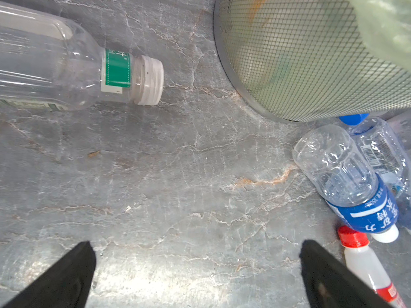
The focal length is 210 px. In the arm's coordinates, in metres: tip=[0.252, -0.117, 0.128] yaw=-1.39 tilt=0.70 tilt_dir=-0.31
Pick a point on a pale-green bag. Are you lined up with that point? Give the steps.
Pale-green bag: pixel (408, 13)
Spot straight below the gripper: (145, 208)
Gap right in the picture: about 0.080 m
Gap up in the picture: about 0.099 m
Picture right, in the arm's axes = (cos(yaw), sin(yaw)) = (cos(-1.39), sin(-1.39)) = (0.180, -0.984)
Picture up, in the arm's axes = (-sin(yaw), cos(yaw)) = (0.984, 0.180)
Move = gap right * picture right + gap up * picture up = 0.080 * (0.180, -0.984) + 0.099 * (0.984, 0.180) = (0.112, -0.061) m
Goal = tip + move = (0.252, -0.117) + (0.112, -0.061) = (0.364, -0.178) m
Length of the move = sqrt(0.112^2 + (-0.061)^2) = 0.128 m
Lined up (within 0.02 m)? 0.128 >= 0.02, so no
